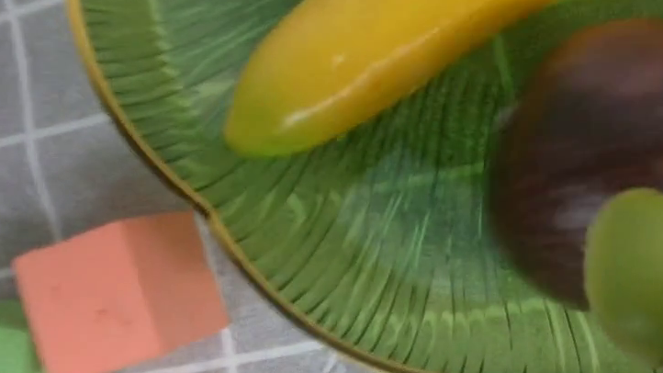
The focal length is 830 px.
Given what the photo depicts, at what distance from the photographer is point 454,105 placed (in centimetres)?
22.6

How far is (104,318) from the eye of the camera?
0.235 metres

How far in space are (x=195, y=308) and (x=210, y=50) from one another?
7.4 centimetres

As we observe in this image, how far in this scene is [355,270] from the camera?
0.215m

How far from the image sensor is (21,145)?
0.290 metres

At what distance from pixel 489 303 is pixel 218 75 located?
9.5 centimetres

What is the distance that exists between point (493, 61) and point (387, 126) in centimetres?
3.4

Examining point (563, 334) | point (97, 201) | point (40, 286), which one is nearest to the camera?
point (563, 334)

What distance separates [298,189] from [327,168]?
0.010 metres

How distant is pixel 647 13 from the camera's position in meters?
0.212

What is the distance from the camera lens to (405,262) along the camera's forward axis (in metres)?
0.218

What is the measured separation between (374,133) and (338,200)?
0.022 metres

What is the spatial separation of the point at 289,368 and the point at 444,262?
6.7 centimetres

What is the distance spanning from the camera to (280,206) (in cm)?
22.0

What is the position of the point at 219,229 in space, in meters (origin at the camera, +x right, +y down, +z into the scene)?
(-0.028, 0.011, 0.211)

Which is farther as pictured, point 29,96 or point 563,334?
point 29,96

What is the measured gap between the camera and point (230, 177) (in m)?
0.220

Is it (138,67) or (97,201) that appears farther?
(97,201)

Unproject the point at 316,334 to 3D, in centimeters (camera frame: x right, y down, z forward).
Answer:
(-0.4, 3.6, 20.5)

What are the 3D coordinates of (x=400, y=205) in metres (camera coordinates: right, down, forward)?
(0.019, 0.005, 0.225)

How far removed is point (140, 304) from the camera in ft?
0.758

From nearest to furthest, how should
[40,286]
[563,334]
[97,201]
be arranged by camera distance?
[563,334] < [40,286] < [97,201]
